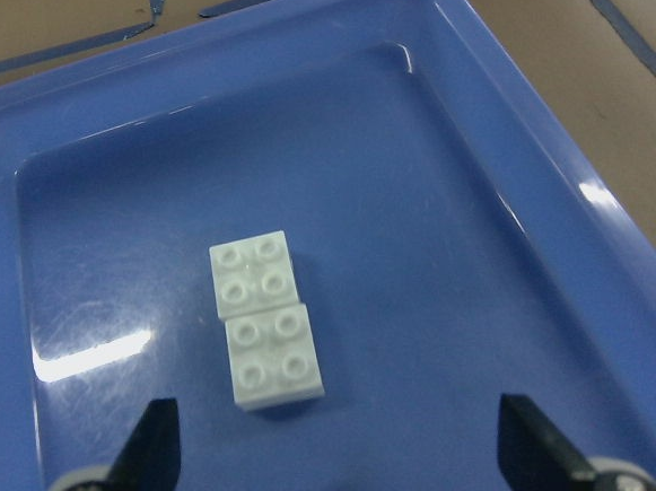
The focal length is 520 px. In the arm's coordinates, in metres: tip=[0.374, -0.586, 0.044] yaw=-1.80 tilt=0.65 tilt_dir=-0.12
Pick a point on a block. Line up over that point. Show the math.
Block: pixel (273, 358)
Where the gripper would land: (339, 435)
Error right in the image ≈ -0.022 m
Error up in the image ≈ 0.025 m
Image right, in the arm's axes = (cos(yaw), sin(yaw)) = (cos(-1.80), sin(-1.80)) = (-0.227, -0.974)
Image up, in the arm's axes = (-sin(yaw), cos(yaw)) = (0.974, -0.227)
Move = error right × image right + error up × image up = -0.022 × (-0.227, -0.974) + 0.025 × (0.974, -0.227) = (0.029, 0.016) m
New position = tip + move = (0.374, -0.586) + (0.029, 0.016) = (0.403, -0.570) m
Distance to move = √(0.029² + 0.016²) = 0.033 m
Lined up to begin with (within 0.02 m)? 0.033 ≥ 0.02, so no
